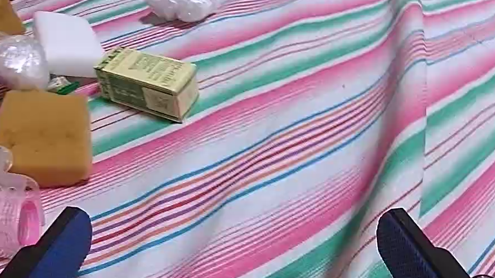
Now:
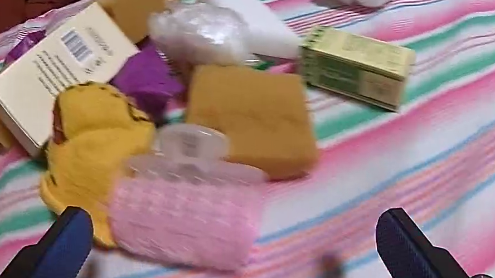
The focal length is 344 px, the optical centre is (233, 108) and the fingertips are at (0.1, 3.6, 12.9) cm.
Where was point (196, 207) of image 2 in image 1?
out of view
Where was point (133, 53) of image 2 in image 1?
out of view
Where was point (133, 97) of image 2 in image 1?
out of view
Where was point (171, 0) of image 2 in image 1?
out of view
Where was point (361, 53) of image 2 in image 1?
[144, 72]
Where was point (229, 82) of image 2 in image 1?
[26, 105]
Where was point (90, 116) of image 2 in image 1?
out of view
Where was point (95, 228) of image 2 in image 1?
out of view
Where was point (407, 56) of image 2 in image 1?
[188, 71]
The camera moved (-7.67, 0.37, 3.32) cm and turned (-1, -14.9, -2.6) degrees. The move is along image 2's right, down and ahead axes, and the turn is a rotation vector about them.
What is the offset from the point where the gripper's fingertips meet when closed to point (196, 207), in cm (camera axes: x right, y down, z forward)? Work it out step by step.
In image 1: out of view, so can't triangulate
Estimated depth: about 13.3 cm
Right of the camera: about -1.5 cm
Down from the camera: about 4.0 cm
Offset = (right, down, depth) - fingertips = (-1.5, 4.0, 13.3) - (0.1, 3.6, 12.9) = (-1.6, 0.4, 0.4) cm
Would the fingertips close on that exact spot? yes
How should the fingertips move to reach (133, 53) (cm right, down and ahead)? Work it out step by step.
In image 1: out of view, so can't triangulate
Estimated depth: about 22.3 cm
Right of the camera: about -6.7 cm
Down from the camera: about -3.7 cm
Offset = (right, down, depth) - fingertips = (-6.7, -3.7, 22.3) - (0.1, 3.6, 12.9) = (-6.8, -7.3, 9.4) cm
Would the fingertips close on that exact spot? no
